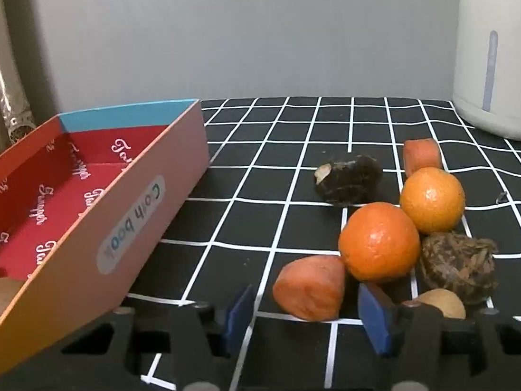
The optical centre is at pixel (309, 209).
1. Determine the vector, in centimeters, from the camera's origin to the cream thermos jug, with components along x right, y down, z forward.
[18.1, -16.5, 23.0]
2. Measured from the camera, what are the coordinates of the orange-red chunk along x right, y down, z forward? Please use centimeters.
[0.2, 3.4, 14.1]
